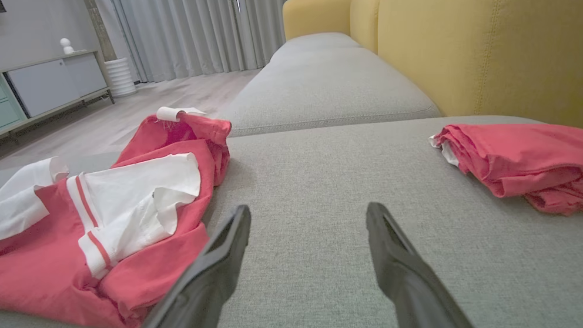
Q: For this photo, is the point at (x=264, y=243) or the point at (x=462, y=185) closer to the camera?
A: point at (x=264, y=243)
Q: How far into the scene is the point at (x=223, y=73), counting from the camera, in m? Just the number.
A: 3.6
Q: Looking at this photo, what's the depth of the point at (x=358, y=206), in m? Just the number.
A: 0.3
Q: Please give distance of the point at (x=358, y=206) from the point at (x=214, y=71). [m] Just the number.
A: 3.8
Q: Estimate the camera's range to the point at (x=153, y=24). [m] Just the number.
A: 3.6
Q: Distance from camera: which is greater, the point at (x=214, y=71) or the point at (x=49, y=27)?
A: point at (x=214, y=71)
